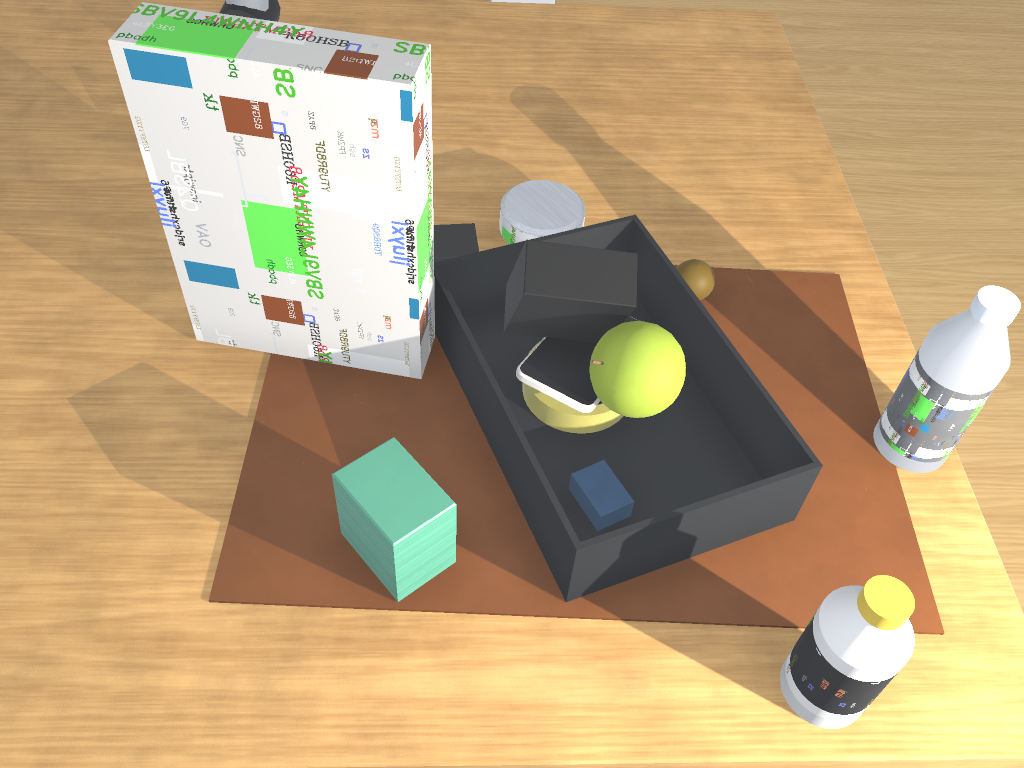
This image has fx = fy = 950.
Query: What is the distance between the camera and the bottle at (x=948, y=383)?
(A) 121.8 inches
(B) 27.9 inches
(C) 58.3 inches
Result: B
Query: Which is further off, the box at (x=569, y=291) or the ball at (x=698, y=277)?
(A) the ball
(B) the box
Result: A
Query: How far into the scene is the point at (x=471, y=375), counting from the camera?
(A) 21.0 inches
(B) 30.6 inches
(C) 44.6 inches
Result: B
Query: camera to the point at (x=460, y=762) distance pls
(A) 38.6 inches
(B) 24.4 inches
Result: B
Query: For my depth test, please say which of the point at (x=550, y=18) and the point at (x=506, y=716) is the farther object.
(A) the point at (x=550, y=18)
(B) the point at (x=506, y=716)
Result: A
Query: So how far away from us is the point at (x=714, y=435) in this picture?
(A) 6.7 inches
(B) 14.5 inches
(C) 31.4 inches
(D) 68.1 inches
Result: C
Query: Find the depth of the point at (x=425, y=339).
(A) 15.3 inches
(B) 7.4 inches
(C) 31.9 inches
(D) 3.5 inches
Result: C
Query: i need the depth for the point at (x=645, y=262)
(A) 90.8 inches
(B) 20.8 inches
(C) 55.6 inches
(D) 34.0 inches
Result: D
